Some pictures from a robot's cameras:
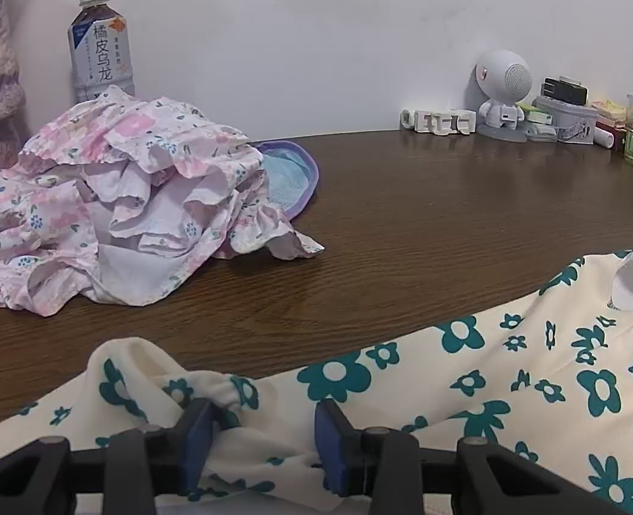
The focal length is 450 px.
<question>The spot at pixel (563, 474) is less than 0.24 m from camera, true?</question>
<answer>Yes</answer>
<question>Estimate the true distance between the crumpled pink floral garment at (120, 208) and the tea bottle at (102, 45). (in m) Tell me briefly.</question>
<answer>~0.229 m</answer>
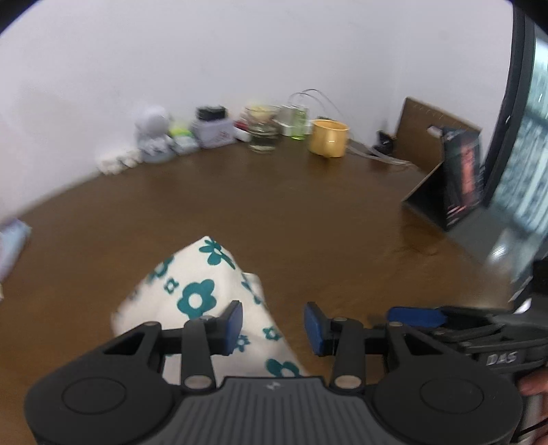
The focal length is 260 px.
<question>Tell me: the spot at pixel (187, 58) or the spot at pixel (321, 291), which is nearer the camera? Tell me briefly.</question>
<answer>The spot at pixel (321, 291), by the look of it.</answer>
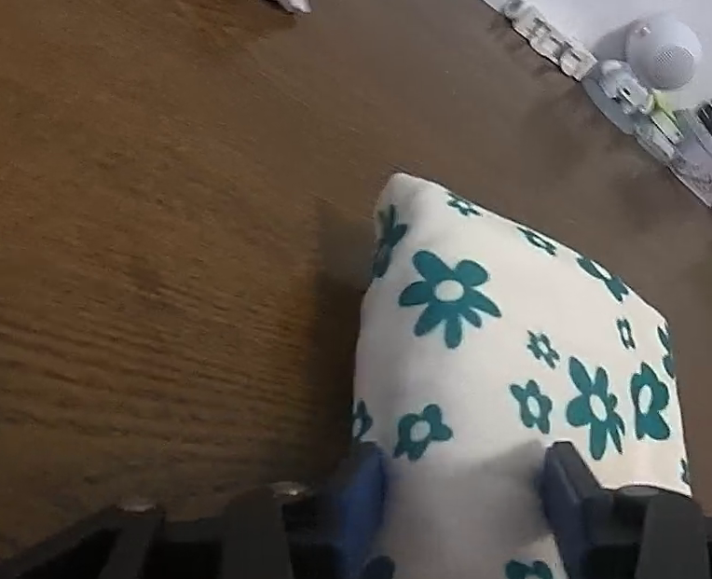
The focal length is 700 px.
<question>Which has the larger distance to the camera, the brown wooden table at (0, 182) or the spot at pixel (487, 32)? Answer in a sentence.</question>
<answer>My answer is the spot at pixel (487, 32).</answer>
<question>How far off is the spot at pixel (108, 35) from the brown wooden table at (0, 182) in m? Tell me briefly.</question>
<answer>Somewhere around 0.095 m.</answer>
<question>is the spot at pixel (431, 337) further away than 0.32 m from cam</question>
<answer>No</answer>
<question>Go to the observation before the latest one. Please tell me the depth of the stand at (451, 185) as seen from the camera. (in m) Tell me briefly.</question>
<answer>Roughly 0.362 m.</answer>
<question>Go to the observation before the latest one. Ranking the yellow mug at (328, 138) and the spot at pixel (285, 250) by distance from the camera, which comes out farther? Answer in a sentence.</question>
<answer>That's the yellow mug at (328, 138).</answer>
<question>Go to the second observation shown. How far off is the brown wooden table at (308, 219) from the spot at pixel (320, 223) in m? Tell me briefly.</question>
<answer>Roughly 0.020 m in a straight line.</answer>
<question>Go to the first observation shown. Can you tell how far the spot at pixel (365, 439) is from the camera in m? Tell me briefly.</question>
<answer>Maybe 0.102 m.</answer>
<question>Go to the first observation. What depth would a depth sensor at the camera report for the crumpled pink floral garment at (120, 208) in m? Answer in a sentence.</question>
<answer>It's roughly 0.269 m from the lens.</answer>
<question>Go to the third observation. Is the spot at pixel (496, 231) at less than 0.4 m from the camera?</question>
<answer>Yes</answer>
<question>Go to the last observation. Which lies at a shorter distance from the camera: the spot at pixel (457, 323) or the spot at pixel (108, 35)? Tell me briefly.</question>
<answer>the spot at pixel (457, 323)</answer>
